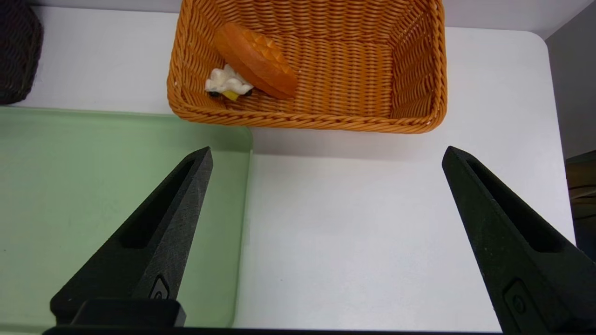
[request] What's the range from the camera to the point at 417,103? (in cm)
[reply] 34.1 centimeters
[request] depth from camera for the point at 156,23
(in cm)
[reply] 43.8 centimeters
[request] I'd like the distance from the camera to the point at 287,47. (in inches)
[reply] 16.6 inches
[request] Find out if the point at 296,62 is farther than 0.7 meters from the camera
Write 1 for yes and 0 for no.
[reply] 0
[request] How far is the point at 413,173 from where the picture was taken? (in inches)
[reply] 15.2 inches
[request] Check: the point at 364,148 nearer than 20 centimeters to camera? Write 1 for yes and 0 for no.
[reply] 0
